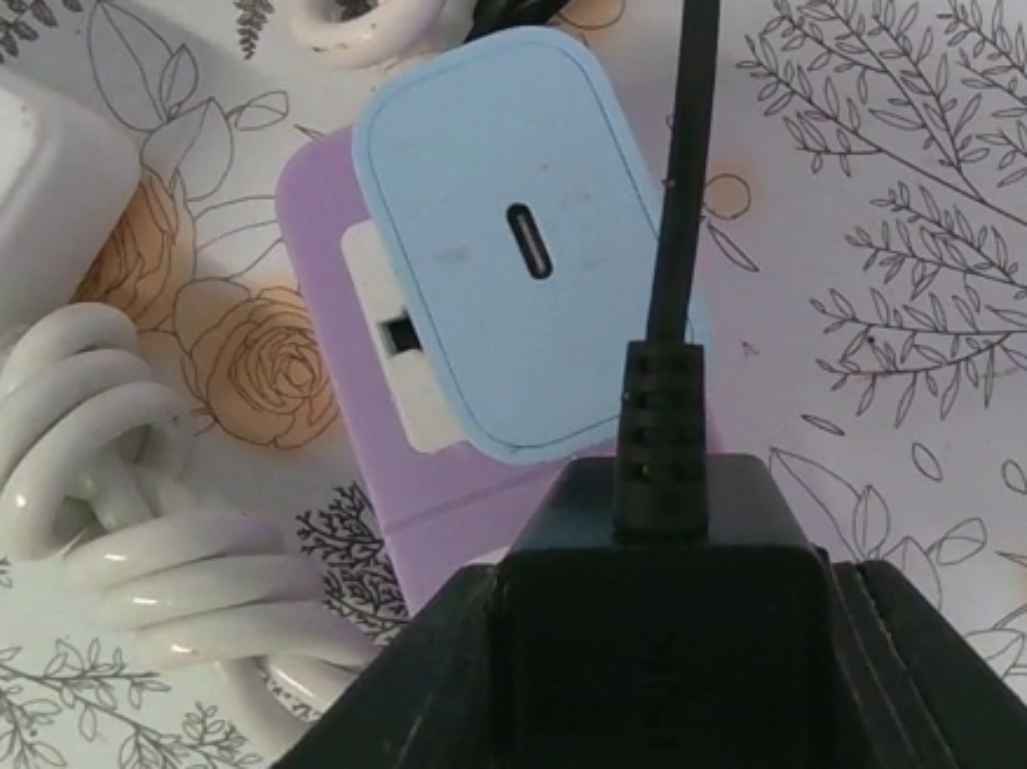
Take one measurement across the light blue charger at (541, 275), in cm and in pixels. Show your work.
Actual size: about 4.2 cm
Edge pixels: (458, 50), (603, 441)
Apparent size = sqrt((603 - 458)^2 + (441 - 50)^2) = 417 px
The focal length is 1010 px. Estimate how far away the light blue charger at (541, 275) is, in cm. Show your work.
Depth = focal length * actual size / apparent size = 1010 * 4.2 / 417 = 10.2 cm
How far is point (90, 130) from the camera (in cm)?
15.3
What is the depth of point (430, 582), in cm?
13.7
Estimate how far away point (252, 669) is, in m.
0.145
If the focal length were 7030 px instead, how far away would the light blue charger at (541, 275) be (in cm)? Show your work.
Depth = focal length * actual size / apparent size = 7030 * 4.2 / 417 = 70.8 cm
